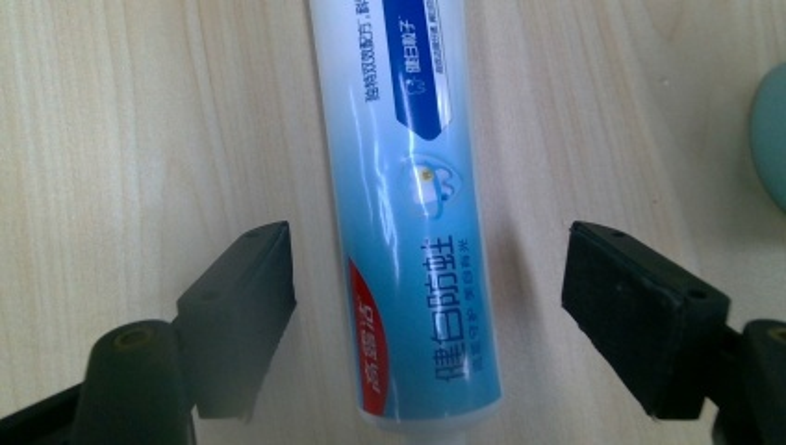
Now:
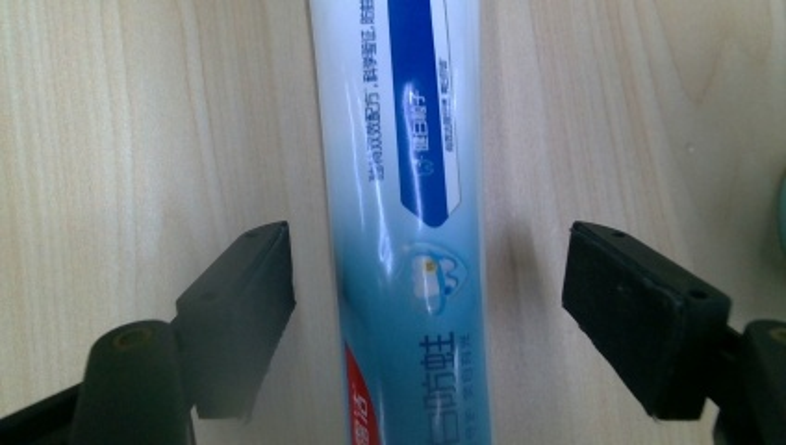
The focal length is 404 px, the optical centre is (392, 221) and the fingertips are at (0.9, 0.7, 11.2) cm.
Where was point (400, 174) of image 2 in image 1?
[395, 93]
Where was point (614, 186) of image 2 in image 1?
[597, 119]
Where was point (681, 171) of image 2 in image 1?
[658, 102]
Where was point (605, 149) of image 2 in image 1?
[585, 85]
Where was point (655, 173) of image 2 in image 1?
[634, 106]
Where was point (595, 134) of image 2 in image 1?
[576, 72]
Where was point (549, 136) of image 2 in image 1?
[533, 75]
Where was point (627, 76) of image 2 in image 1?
[602, 18]
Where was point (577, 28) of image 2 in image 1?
out of view
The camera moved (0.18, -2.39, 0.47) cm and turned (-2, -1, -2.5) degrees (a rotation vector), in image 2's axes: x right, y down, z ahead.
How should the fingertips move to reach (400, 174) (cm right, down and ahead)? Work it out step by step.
In image 1: (395, 93)
Lens distortion: small
With the camera's turn undone = (395, 93) rotated by (2, 1, 2.5) degrees = (408, 78)
Parallax in y = 78 - 174 = -96 px
Pixels from centre = 78 - 221 = -143 px
Depth = (focal length · move down - pixels from centre · move ahead) / parallax = (404 · (-2.39) - (-143) · 0.47) / (-96) = (-965.56 - (-67.21)) / (-96) = -898.35 / (-96) = 9.4 cm
Right of the camera = (x - centre x) · depth / focal length = (400 - 392) · 9.4 / 404 = 0.2 cm
Down from the camera = (y - centre y) · depth / focal length = (174 - 221) · 9.4 / 404 = -1.1 cm
Offset = (right, down, depth) - fingertips = (0.2, -1.1, 9.4) - (0.9, 0.7, 11.2) = (-0.7, -1.8, -1.8) cm
Between the fingers? no
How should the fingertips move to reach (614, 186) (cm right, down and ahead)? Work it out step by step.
In image 1: (597, 119)
Lens distortion: small
With the camera's turn undone = (597, 119) rotated by (2, 1, 2.5) degrees = (613, 112)
Parallax in y = 112 - 186 = -74 px
Pixels from centre = 112 - 221 = -109 px
Depth = (focal length · move down - pixels from centre · move ahead) / parallax = (404 · (-2.39) - (-109) · 0.47) / (-74) = (-965.56 - (-51.23)) / (-74) = -914.33 / (-74) = 12.4 cm
Right of the camera = (x - centre x) · depth / focal length = (614 - 392) · 12.4 / 404 = 6.8 cm
Down from the camera = (y - centre y) · depth / focal length = (186 - 221) · 12.4 / 404 = -1.1 cm
Offset = (right, down, depth) - fingertips = (6.8, -1.1, 12.4) - (0.9, 0.7, 11.2) = (5.9, -1.8, 1.2) cm
Between the fingers? no
